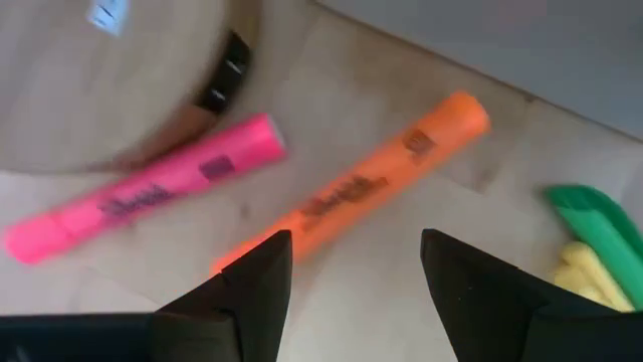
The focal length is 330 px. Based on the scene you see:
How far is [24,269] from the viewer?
0.465 ft

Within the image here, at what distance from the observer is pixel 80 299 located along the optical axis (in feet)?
0.460

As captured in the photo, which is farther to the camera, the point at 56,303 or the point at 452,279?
the point at 56,303

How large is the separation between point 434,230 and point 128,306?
131mm

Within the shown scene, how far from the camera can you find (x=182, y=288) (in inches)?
5.45

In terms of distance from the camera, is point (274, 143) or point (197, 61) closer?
point (197, 61)

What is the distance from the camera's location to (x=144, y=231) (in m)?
0.138

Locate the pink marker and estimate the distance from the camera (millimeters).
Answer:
(145, 201), 130 millimeters

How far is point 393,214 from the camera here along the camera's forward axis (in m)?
0.132

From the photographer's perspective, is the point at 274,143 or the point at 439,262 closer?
the point at 439,262

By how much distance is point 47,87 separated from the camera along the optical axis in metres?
0.105

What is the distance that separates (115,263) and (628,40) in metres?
0.225

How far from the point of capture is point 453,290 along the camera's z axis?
0.278 ft

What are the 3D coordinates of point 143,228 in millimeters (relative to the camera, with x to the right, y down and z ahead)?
(-77, 19, 138)

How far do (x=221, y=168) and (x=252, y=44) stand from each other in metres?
0.053

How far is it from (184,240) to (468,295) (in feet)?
0.366

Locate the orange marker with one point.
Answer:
(352, 191)

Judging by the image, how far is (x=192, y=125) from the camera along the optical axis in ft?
0.403

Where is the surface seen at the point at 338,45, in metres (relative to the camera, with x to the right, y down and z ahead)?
(0.006, -0.056, 0.132)
